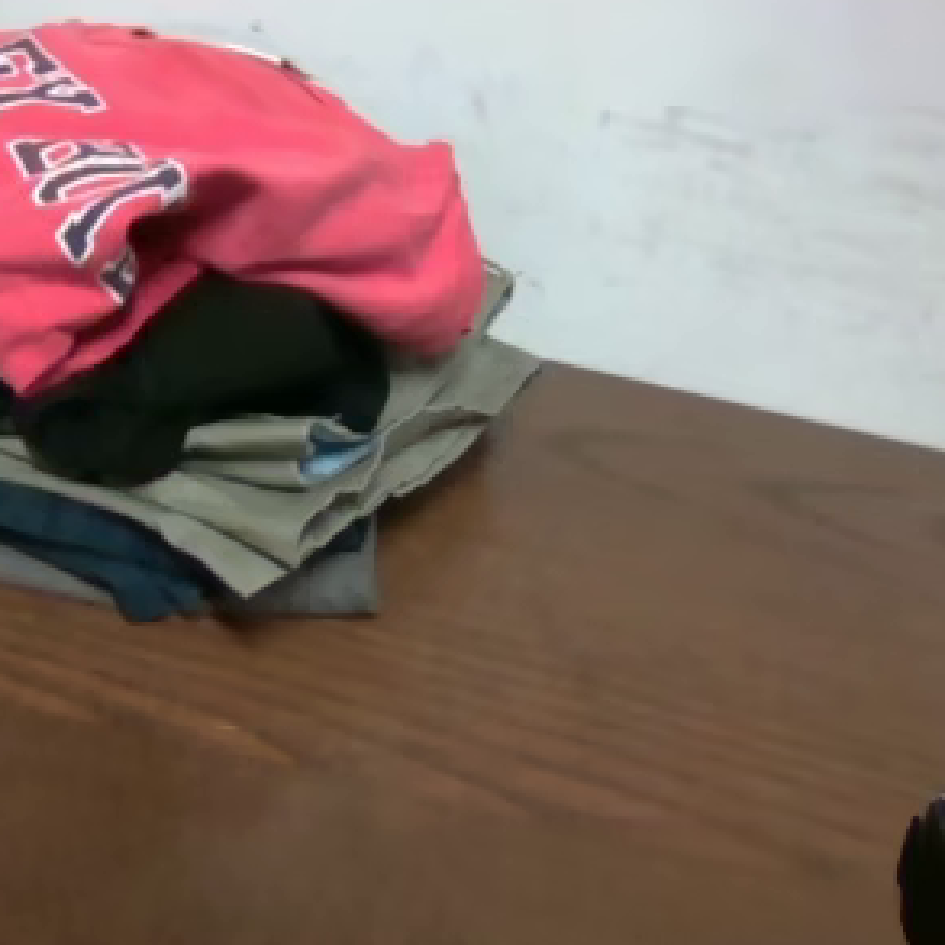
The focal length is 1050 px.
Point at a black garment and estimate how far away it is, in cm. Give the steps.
Location: (249, 349)
Opposite edges: (17, 412), (370, 332)
Size in the image = √((370 - 17)² + (412 - 332)²) = 362 px
Real size ≈ 12.8 cm
Depth = focal length × real size / size in the image = 1050 × 12.8 / 362 = 37.1 cm
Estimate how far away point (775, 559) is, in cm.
48.1
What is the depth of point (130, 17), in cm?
55.0
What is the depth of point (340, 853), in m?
0.298
